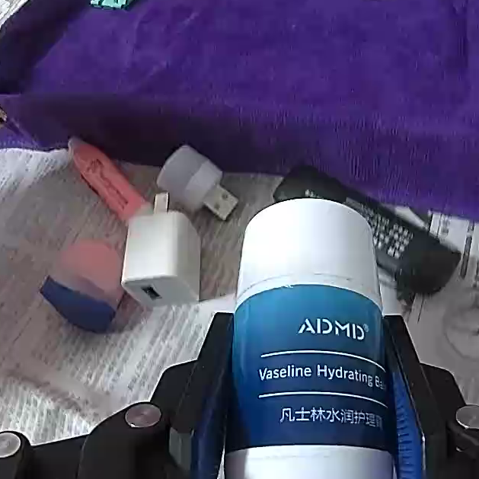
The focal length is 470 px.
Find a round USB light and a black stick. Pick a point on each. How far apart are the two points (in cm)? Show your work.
Round USB light: pixel (193, 182), depth ≈ 19.0 cm
Black stick: pixel (399, 235), depth ≈ 17.6 cm
Gap across the image ≈ 8.5 cm
Depth gap = 19.0 − 17.6 = 1.4 cm
Total distance = √(gap across the image² + depth gap²) = √(8.5² + 1.4²) = 8.6 cm
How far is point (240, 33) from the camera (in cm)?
26.8
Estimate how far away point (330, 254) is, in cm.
10.5
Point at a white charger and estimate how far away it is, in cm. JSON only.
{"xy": [161, 258], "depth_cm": 16.6}
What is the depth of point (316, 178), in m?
0.19
